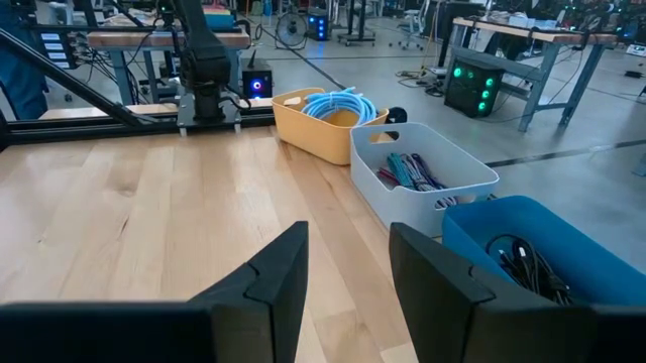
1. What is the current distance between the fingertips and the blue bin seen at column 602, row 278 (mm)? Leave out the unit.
356
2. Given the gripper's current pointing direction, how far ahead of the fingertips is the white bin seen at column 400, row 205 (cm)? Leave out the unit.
24.9
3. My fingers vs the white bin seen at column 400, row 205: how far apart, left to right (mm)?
right 80
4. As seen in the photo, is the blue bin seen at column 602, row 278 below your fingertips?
yes
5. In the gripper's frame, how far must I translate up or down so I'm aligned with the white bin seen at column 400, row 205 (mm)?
down 105
